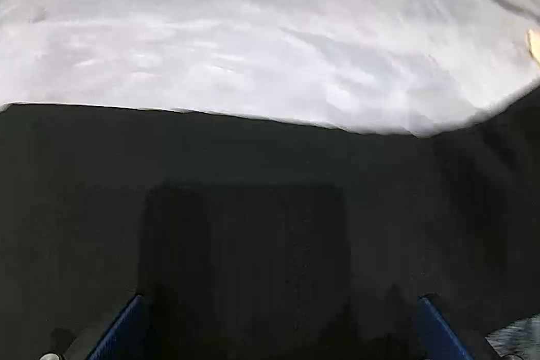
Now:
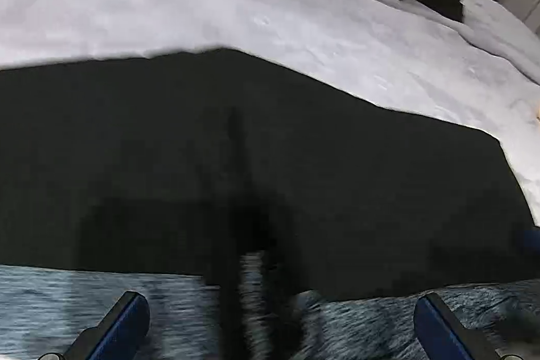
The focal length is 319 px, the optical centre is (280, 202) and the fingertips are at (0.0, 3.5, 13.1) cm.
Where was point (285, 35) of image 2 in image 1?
[104, 49]
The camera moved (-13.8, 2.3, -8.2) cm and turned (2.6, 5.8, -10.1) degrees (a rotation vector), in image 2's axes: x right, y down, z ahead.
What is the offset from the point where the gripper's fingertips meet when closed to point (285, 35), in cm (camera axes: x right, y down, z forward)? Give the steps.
Match in image 1: (104, 49)
Lens distortion: too large to triangulate
Depth ≈ 27.1 cm
Right of the camera ≈ 0.5 cm
Down from the camera ≈ -15.7 cm
From the fingertips = (right, down, depth) - fingertips = (0.5, -15.7, 27.1) - (0.0, 3.5, 13.1) = (0.5, -19.2, 14.0) cm
Would closing now pinch that exact spot? no
